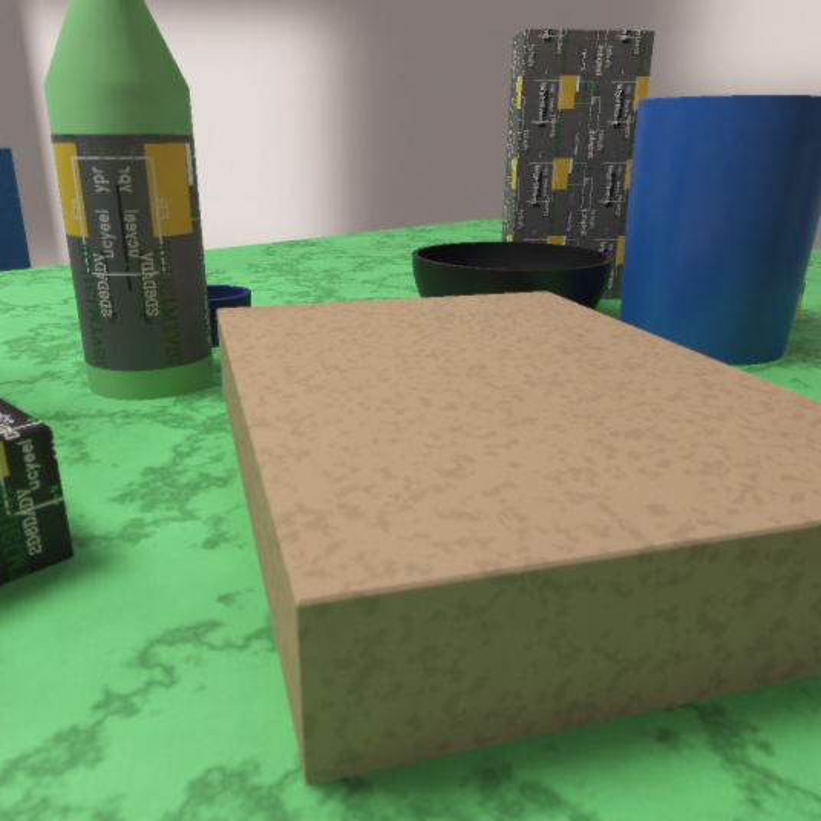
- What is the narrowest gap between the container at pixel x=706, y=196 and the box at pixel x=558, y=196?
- 3.4 inches
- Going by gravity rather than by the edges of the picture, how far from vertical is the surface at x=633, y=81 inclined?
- 0 degrees
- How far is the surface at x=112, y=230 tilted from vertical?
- 0 degrees
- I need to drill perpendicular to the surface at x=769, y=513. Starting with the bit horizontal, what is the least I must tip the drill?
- 90 degrees
